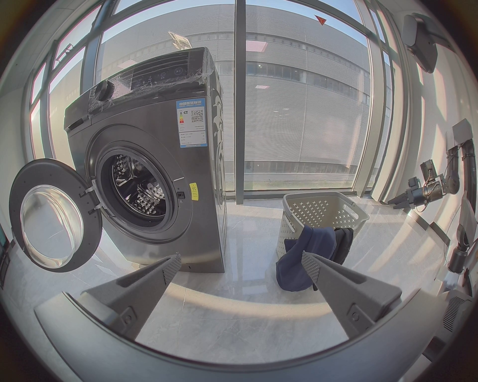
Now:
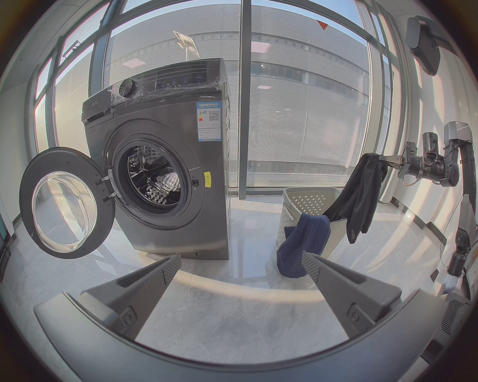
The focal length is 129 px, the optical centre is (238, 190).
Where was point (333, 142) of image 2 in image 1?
[334, 142]
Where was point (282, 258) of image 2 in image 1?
[282, 272]
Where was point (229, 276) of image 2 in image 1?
[225, 291]
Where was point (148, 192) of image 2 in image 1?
[138, 200]
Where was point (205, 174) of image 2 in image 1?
[191, 185]
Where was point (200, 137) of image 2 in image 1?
[182, 142]
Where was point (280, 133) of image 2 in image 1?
[278, 134]
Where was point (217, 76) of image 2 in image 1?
[200, 68]
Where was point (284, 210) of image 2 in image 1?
[284, 218]
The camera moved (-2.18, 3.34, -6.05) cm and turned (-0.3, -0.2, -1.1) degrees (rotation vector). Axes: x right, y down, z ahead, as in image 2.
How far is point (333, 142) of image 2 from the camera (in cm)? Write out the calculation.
Match in image 1: (334, 142)
Lens distortion: too large to triangulate
Estimated depth ≈ 113.3 cm
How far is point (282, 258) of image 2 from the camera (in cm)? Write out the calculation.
Match in image 1: (282, 272)
Lens distortion: too large to triangulate
Estimated depth ≈ 53.2 cm
